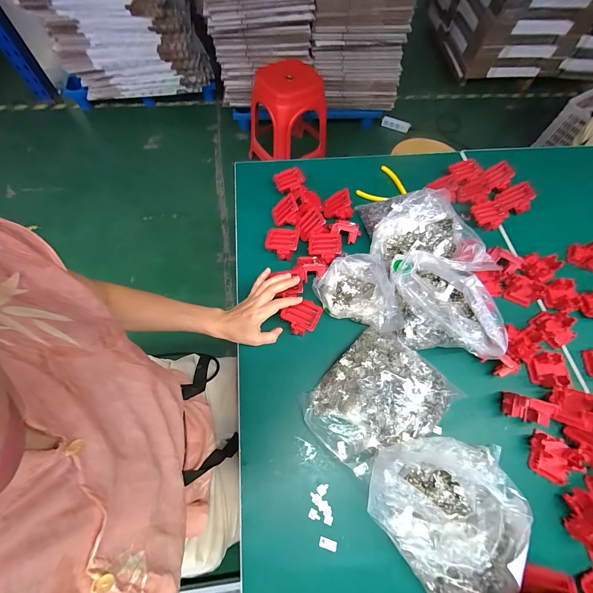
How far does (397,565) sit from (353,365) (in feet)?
0.88

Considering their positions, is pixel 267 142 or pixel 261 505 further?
pixel 267 142

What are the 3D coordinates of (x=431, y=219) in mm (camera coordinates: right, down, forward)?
(270, -154, 553)

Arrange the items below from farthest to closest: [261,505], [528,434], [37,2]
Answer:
[37,2] > [528,434] > [261,505]

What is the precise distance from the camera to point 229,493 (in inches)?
19.66

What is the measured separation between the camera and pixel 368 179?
69.4 cm

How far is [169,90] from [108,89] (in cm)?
35.7

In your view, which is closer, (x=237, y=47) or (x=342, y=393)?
(x=342, y=393)

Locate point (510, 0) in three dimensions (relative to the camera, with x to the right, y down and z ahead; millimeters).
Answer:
(1332, -1840, 1715)

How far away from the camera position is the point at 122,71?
1.66 metres

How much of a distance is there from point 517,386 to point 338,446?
339 mm

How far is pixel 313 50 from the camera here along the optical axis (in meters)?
1.52

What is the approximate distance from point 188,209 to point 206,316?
132.3cm

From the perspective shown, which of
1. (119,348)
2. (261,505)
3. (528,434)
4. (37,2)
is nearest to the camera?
(119,348)

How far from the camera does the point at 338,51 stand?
1.52 meters

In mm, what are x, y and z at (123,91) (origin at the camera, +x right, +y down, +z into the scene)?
(-1076, -1278, 1720)

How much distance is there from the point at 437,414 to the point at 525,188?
0.55 metres

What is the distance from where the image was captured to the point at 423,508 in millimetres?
382

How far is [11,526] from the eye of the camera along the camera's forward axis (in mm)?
154

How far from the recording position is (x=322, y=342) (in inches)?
20.09

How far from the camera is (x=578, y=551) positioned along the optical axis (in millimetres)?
383

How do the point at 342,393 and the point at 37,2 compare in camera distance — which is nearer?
the point at 342,393

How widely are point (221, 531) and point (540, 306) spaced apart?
0.72m
